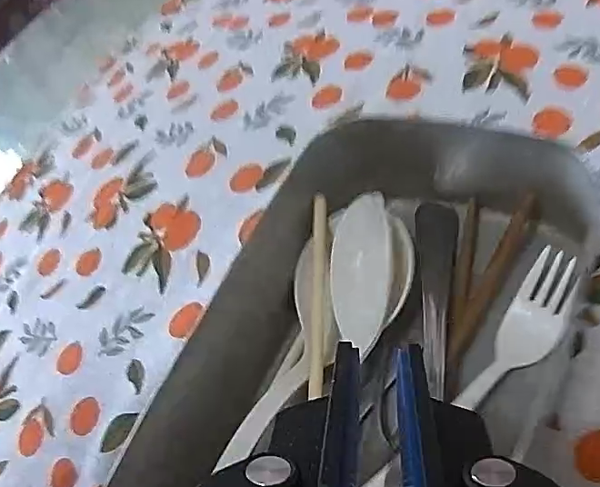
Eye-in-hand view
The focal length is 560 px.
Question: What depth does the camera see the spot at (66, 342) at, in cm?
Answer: about 30.6cm

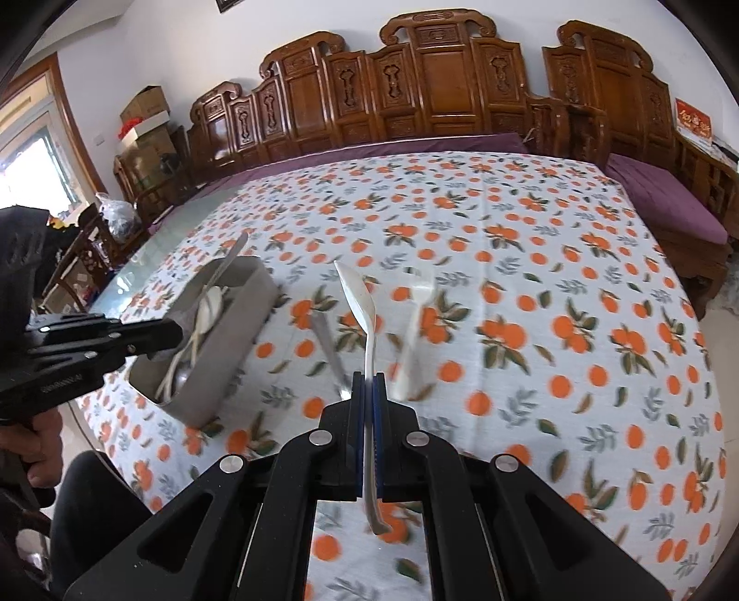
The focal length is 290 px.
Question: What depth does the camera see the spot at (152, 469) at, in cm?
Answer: about 21.0cm

